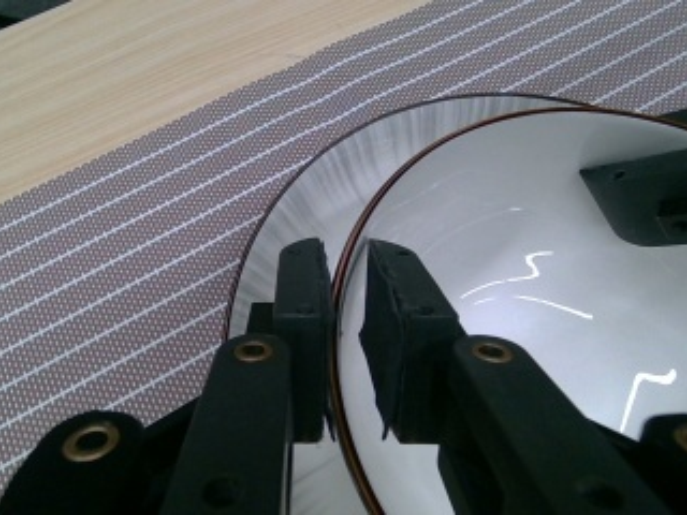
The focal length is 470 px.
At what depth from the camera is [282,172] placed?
195 mm

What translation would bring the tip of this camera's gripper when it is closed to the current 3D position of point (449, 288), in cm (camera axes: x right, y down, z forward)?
(3.4, 0.3, 4.2)

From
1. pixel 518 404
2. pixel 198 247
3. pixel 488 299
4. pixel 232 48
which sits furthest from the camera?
pixel 232 48

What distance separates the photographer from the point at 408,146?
0.175 metres

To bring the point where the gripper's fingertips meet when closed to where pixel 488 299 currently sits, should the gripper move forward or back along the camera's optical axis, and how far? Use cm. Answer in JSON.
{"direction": "forward", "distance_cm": 4.6}

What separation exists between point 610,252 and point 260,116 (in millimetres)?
145

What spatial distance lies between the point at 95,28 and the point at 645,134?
0.805 ft

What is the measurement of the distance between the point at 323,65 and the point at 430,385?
7.18 inches

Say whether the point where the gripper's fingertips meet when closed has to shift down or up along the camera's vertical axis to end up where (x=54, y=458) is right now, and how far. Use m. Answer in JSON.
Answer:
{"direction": "down", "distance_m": 0.017}

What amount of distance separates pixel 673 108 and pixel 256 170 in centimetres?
18.2

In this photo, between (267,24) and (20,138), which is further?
(267,24)

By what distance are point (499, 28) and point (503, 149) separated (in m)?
0.157

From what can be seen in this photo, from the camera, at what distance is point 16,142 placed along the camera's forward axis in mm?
199

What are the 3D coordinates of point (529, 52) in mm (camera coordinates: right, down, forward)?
(86, -96, 224)

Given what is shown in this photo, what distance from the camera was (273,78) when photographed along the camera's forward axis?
0.215 metres

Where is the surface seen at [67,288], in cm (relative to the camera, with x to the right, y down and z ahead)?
(-10.7, 1.2, 17.2)

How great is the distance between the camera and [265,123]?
0.671 ft

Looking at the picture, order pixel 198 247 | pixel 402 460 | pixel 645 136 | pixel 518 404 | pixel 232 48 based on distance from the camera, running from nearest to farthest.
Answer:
pixel 518 404
pixel 645 136
pixel 402 460
pixel 198 247
pixel 232 48

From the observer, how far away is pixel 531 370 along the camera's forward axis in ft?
0.221

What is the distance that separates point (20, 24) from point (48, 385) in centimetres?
19.3

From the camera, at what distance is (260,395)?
0.061m

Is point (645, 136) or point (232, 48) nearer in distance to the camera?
point (645, 136)

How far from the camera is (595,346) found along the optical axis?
156 millimetres

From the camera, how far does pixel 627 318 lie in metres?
0.156

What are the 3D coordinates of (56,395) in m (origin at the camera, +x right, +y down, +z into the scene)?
(-0.101, 0.049, 0.156)

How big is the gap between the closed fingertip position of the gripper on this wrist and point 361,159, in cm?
6.9

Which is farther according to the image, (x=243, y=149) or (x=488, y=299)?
(x=243, y=149)
